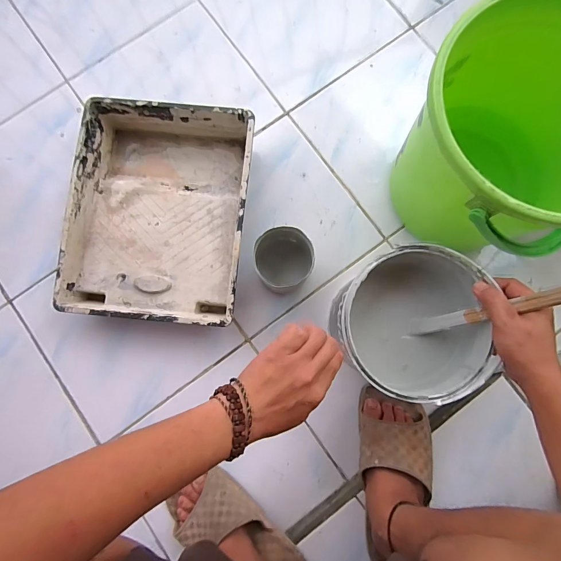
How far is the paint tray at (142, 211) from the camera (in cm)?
56.2
